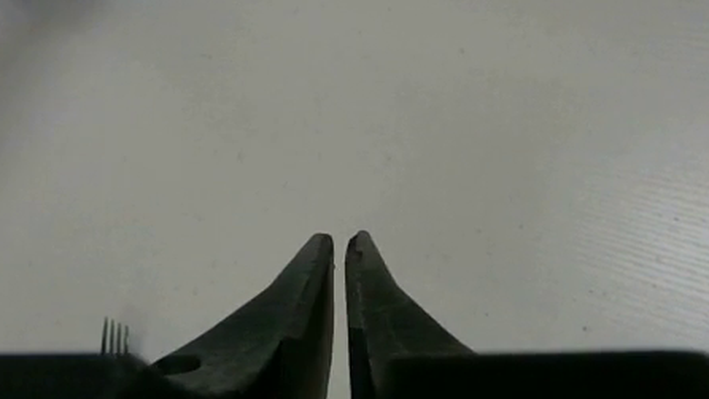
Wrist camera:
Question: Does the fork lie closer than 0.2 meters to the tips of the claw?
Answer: No

